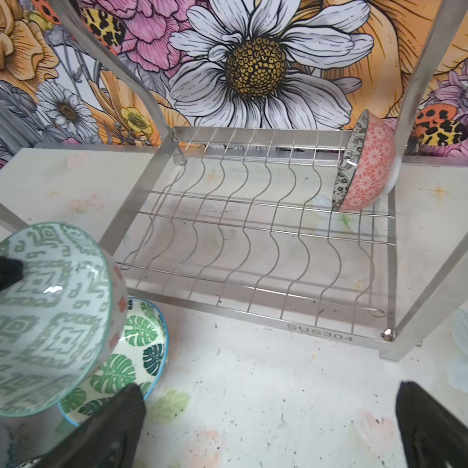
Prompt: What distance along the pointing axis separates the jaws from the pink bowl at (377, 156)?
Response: Approximately 9.0 inches

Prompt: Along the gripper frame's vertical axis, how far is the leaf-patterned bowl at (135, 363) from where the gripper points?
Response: Down 6.8 inches

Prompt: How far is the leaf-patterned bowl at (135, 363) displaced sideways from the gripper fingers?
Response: Left 6.3 inches

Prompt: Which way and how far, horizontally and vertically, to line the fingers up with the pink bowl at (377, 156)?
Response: Right 4.7 inches / up 1.7 inches

